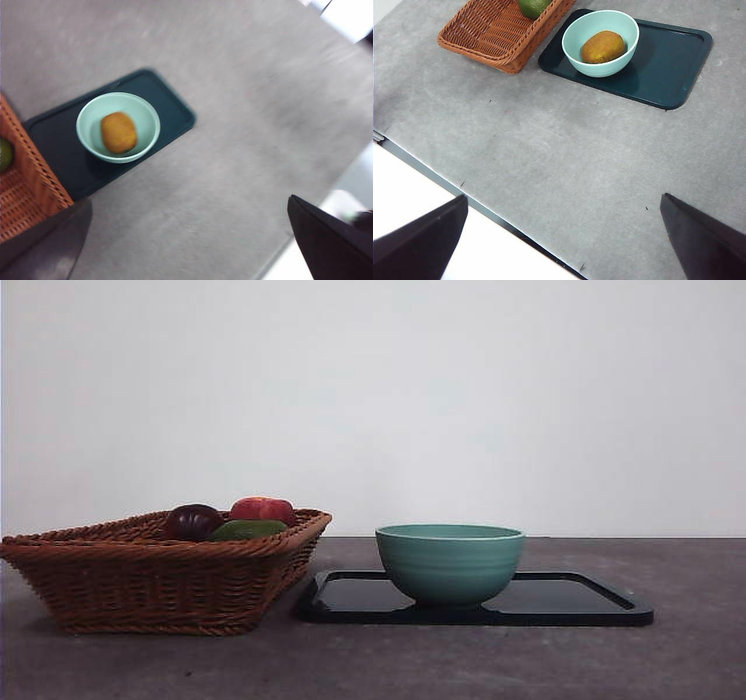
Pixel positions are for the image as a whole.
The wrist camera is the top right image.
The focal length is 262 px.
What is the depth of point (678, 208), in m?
0.105
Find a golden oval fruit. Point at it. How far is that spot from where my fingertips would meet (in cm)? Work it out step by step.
Where the fingertips would meet: pixel (566, 202), depth ~ 12.3 cm
Golden oval fruit: pixel (604, 46), depth ~ 40.9 cm
Forward = object depth - fingertip depth = 40.9 - 12.3 = 28.6 cm
Right of the fingertips ~ 6.2 cm
Down from the fingertips ~ -17.3 cm
Total distance = sqrt(forward**2 + right**2 + down**2) = sqrt(28.6**2 + 6.2**2 + (-17.3)**2) = 34.0 cm
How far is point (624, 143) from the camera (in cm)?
38.4
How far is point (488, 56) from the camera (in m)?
0.447
